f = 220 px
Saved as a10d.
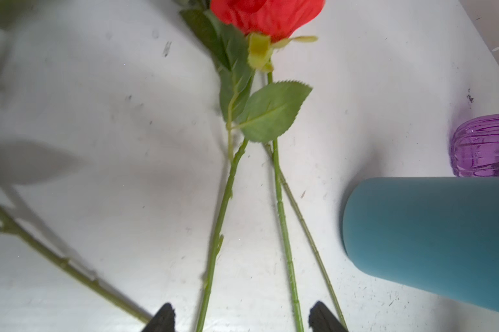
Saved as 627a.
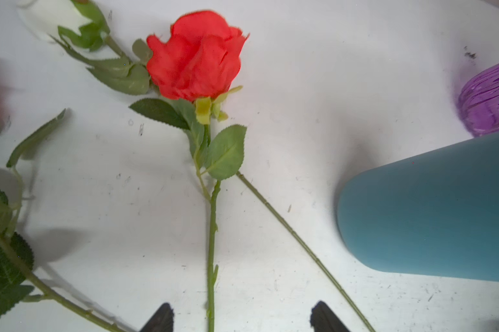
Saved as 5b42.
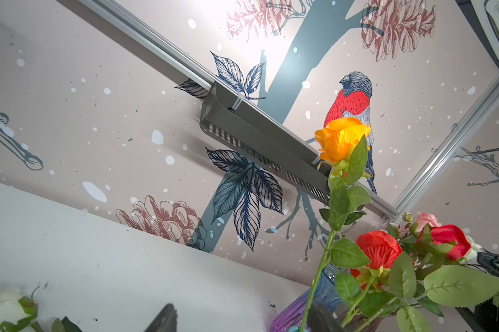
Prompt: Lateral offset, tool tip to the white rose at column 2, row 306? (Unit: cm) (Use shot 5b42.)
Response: For the white rose at column 2, row 306: 30.3 cm to the left.

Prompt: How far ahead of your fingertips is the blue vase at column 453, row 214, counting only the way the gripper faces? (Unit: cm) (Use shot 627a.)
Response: Roughly 5.0 cm ahead of the tips.

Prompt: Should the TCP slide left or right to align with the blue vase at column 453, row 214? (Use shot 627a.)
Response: The answer is right.

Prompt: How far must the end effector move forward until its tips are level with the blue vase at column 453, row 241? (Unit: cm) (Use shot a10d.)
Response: 5.5 cm from the fingertips.

